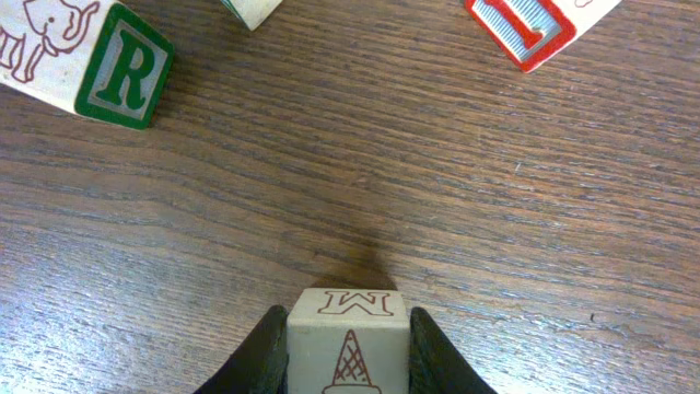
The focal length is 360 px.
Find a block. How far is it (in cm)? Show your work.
Location: (348, 326)
Endpoints: (288, 341), (409, 341)
Span in pixels = 409 - 288 = 121 px
Real span ~ 2.8 cm
Depth = focal length * real span / span in pixels = 360 * 2.8 / 121 = 8.3 cm
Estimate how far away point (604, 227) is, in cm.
11.2
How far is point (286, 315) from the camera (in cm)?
8.8
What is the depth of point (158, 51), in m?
0.108
